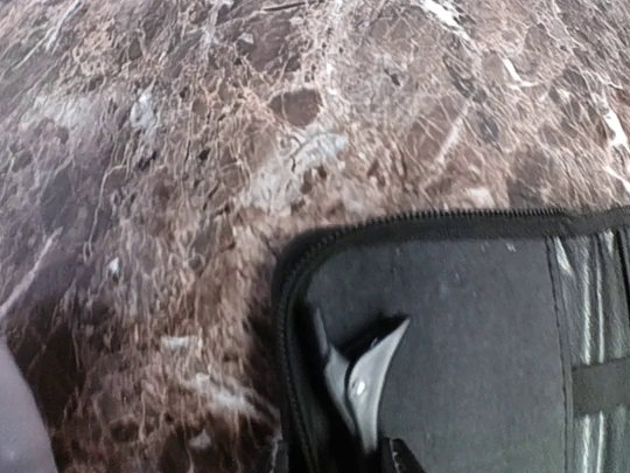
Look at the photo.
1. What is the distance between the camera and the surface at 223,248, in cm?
11.8 cm.
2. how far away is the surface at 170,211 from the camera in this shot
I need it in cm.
12.0 cm.
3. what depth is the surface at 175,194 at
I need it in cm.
12.2 cm.
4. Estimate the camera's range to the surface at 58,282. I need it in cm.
11.4 cm.
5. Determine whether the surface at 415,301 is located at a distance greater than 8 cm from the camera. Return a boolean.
True
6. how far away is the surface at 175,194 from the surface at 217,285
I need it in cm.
3.2 cm.
